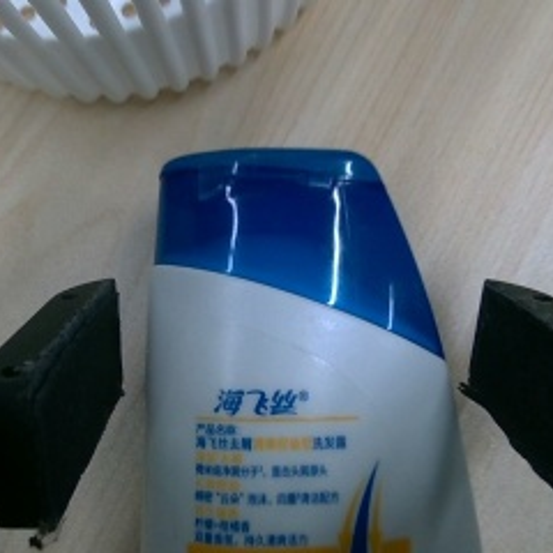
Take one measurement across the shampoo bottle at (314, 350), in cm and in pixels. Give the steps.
Physical span ≈ 5.1 cm
Edges: (148, 350), (441, 350)
Span in the image = 441 − 148 = 293 px
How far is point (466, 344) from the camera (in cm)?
11.2
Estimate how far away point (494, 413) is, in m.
0.087
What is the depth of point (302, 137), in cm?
12.0
